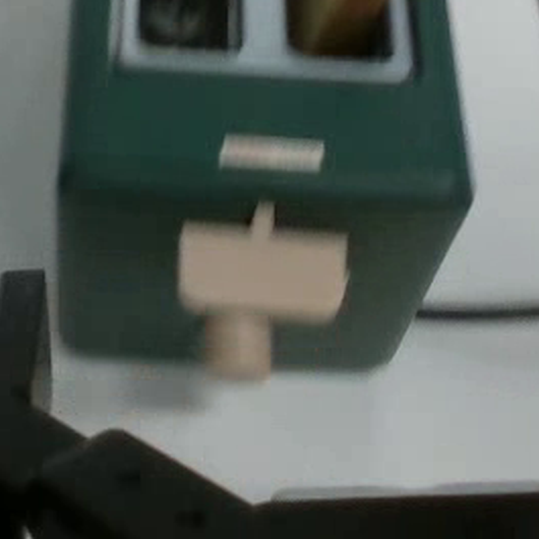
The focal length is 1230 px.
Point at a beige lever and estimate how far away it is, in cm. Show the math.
Pixel: (255, 275)
Edges: (180, 291), (344, 291)
Apparent size = 344 - 180 = 164 px
Real size ≈ 4.9 cm
Depth = focal length · real size / apparent size = 1230 · 4.9 / 164 = 36.8 cm
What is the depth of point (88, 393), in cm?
49.5
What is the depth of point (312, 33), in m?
0.424
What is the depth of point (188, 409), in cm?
49.3
